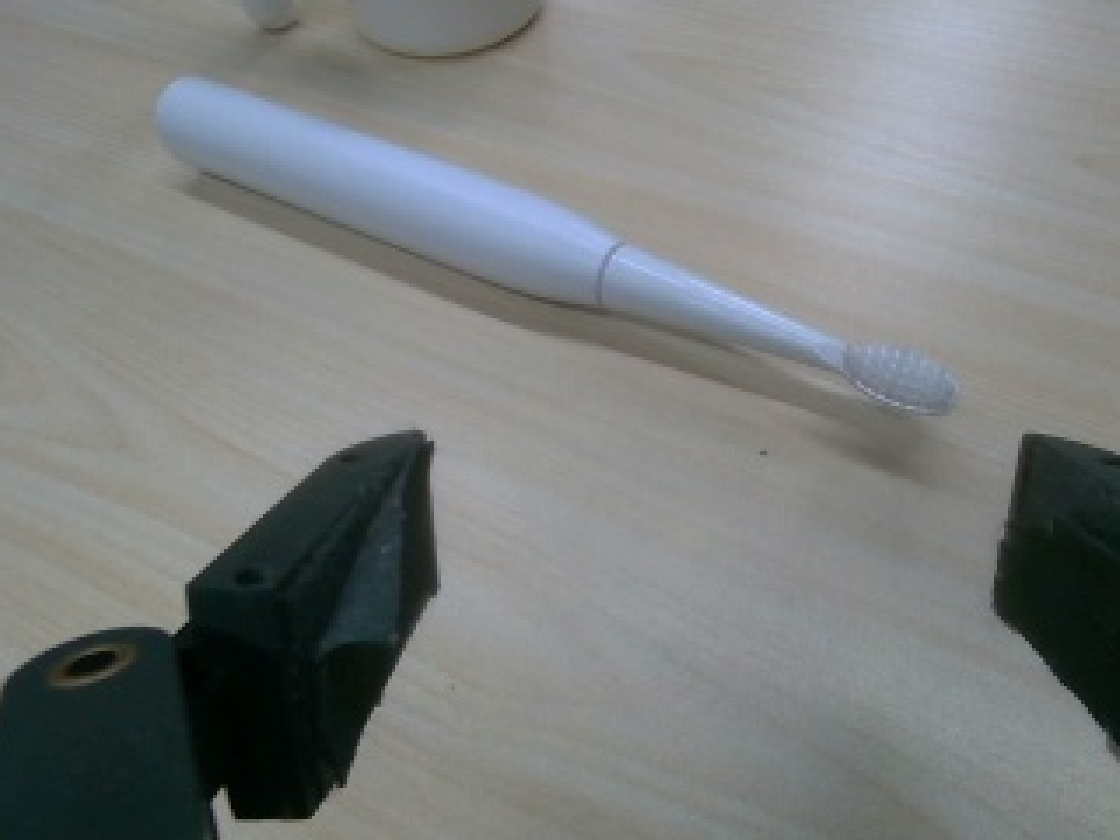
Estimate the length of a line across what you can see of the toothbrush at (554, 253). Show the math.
Real size ~ 2.1 cm
Edge pixels: (539, 296), (571, 211)
Apparent size = sqrt((571 - 539)**2 + (296 - 211)**2) = 91 px
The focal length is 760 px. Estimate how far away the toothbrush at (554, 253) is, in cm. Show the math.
Distance from the camera = focal length * real size / apparent size = 760 * 2.1 / 91 = 17.5 cm
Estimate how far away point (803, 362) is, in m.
0.165
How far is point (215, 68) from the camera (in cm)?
26.8
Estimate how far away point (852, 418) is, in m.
0.171
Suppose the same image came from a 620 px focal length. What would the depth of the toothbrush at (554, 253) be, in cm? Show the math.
Distance from the camera = focal length * real size / apparent size = 620 * 2.1 / 91 = 14.3 cm
